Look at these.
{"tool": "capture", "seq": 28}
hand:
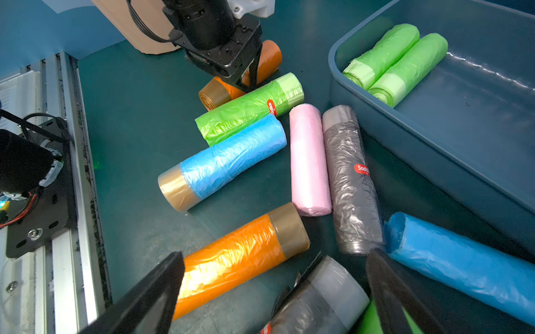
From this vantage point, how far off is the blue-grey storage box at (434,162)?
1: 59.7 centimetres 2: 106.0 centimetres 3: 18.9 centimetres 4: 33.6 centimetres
3

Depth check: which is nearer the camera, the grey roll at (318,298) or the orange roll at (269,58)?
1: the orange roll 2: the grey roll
2

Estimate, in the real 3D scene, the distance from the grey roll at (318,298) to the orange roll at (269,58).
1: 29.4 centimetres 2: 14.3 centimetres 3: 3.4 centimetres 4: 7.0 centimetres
1

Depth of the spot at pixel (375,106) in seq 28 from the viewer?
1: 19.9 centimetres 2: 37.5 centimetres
1

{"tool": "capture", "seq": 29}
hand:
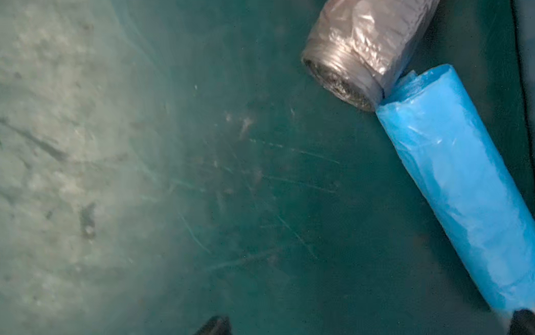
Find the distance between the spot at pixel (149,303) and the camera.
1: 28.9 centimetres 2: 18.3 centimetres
2

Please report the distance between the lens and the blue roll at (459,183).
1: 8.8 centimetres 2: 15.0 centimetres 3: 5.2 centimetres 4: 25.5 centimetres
2

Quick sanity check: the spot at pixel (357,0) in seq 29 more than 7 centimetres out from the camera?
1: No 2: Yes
2

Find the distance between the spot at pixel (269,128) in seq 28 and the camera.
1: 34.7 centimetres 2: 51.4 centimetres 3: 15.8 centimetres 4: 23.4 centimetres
4

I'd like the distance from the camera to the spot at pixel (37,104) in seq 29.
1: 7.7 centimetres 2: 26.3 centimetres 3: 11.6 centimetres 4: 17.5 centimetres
4

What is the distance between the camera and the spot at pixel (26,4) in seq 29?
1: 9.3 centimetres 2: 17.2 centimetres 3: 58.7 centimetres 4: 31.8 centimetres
2

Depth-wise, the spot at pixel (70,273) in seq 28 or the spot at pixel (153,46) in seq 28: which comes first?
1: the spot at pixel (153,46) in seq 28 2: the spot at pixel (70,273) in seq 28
2

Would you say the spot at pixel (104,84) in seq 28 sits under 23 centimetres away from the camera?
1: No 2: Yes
1

